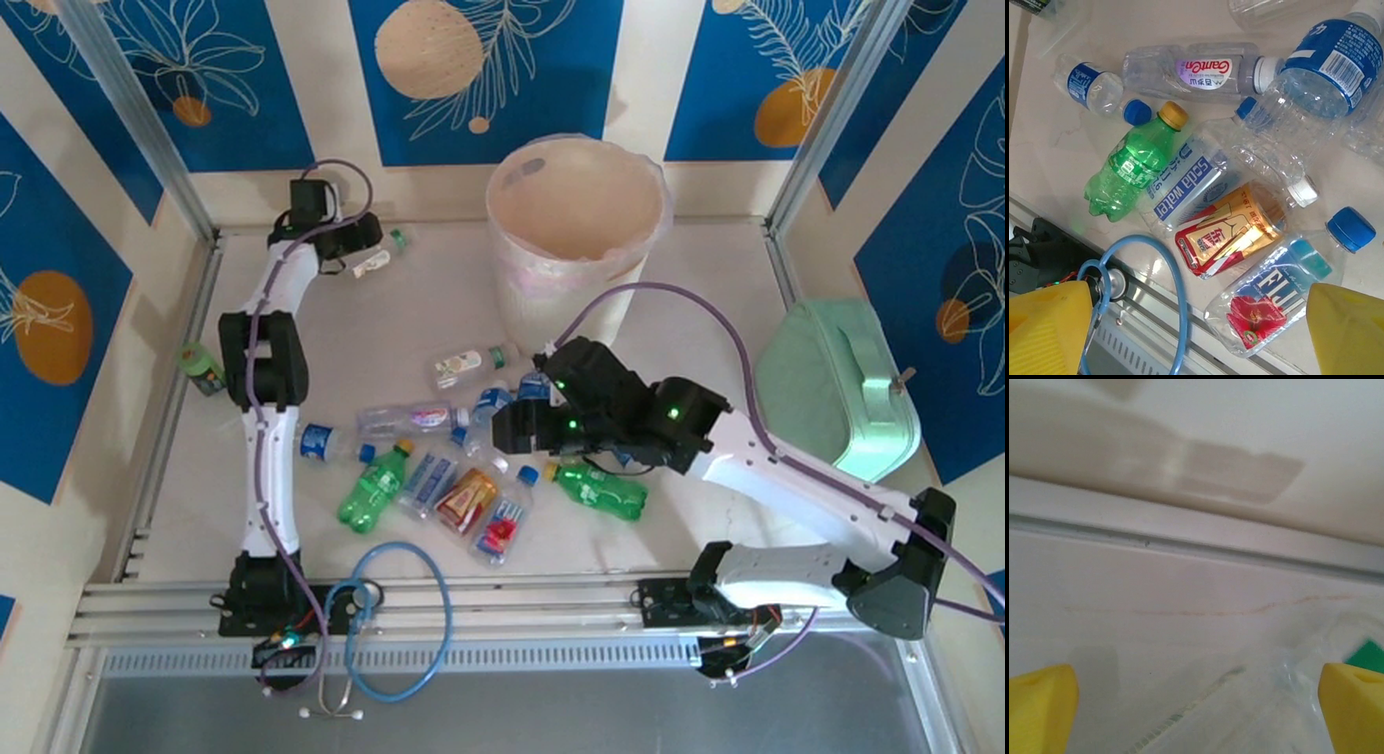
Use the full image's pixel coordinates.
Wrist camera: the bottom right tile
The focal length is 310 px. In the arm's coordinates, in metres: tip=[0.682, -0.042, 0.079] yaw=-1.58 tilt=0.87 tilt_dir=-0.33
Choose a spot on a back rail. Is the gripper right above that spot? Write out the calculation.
Back rail: pixel (1176, 528)
Going straight down, the gripper lands at: (1158, 682)
Gap right in the image ≈ 0.008 m
Gap up in the image ≈ 0.080 m
Image right, in the arm's axes = (cos(yaw), sin(yaw)) = (cos(-1.58), sin(-1.58)) = (-0.009, -1.000)
Image up, in the arm's axes = (-sin(yaw), cos(yaw)) = (1.000, -0.009)
Move = gap right × image right + gap up × image up = 0.008 × (-0.009, -1.000) + 0.080 × (1.000, -0.009) = (0.080, -0.009) m
New position = tip + move = (0.682, -0.042) + (0.080, -0.009) = (0.762, -0.051) m
Distance to move = √(0.080² + (-0.009)²) = 0.081 m
Lined up (within 0.02 m)? 0.081 ≥ 0.02, so no
